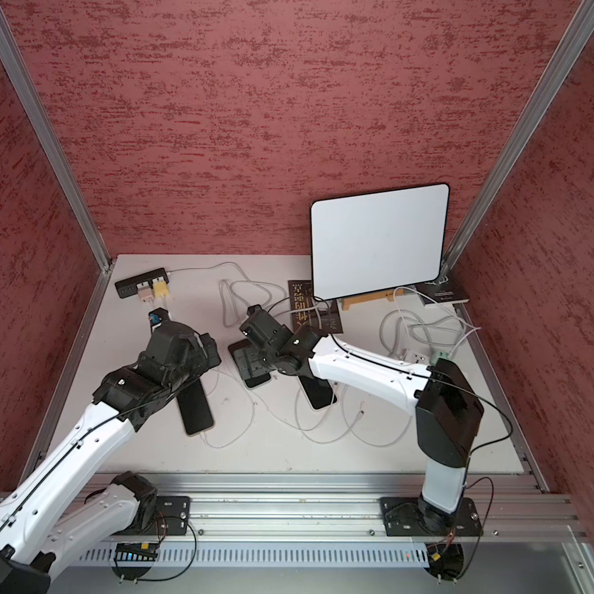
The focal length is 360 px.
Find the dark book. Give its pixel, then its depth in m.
(303, 305), 1.098 m
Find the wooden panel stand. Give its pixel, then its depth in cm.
(346, 304), 108.2 cm
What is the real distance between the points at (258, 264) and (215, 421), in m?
0.56
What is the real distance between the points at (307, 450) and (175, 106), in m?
0.89
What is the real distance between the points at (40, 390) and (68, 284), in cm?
30.6
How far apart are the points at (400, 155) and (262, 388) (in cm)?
72.6
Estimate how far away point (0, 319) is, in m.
0.77
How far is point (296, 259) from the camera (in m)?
1.25
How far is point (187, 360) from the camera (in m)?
0.60
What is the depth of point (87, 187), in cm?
105.1
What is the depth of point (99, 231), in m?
1.18
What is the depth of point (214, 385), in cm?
94.3
